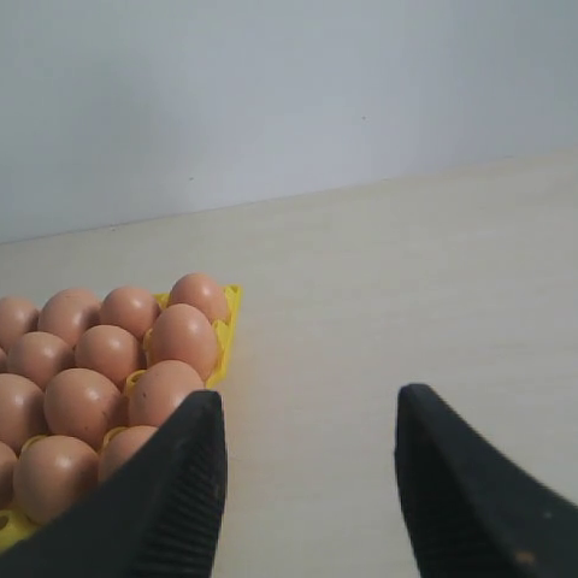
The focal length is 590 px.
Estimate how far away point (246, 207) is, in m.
0.703
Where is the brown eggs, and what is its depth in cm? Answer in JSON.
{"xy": [81, 403], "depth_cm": 33.4}
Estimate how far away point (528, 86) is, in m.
0.651
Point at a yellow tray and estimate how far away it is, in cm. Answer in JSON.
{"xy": [229, 318], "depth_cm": 43.4}
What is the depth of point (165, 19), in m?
0.598
